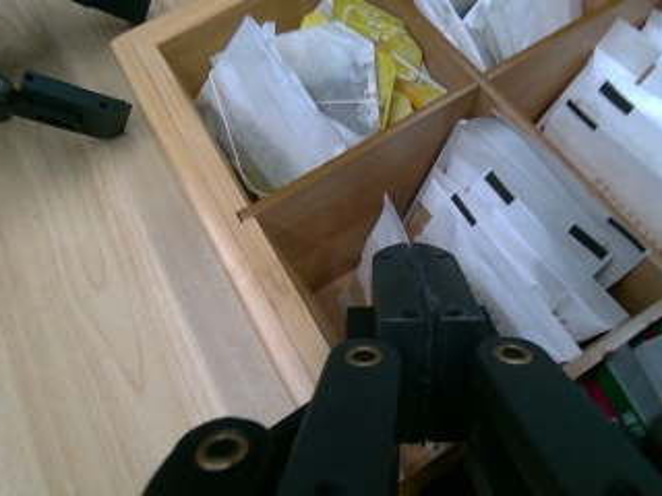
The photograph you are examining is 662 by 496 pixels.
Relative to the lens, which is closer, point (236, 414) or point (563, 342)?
point (563, 342)

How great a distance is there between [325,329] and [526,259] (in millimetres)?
54

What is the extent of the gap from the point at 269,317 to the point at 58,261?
0.490 feet

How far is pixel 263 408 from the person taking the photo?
0.166 m

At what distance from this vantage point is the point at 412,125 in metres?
0.114

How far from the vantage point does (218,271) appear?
0.624 feet

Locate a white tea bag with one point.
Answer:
(379,240)

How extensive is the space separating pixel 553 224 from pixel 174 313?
14.6cm

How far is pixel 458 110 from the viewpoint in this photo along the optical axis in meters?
0.117

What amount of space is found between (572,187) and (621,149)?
0.018 m

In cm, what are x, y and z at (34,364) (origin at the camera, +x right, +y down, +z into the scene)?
(-11.8, 4.7, 19.0)

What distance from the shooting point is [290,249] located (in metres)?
0.133

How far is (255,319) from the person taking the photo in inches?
4.02

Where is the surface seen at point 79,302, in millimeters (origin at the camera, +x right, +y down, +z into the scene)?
(-104, 23, 197)

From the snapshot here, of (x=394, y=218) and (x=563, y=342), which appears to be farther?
(x=394, y=218)

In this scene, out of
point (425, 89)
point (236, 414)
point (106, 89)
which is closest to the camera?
point (425, 89)

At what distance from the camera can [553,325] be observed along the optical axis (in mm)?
102

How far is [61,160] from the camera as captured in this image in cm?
23.0
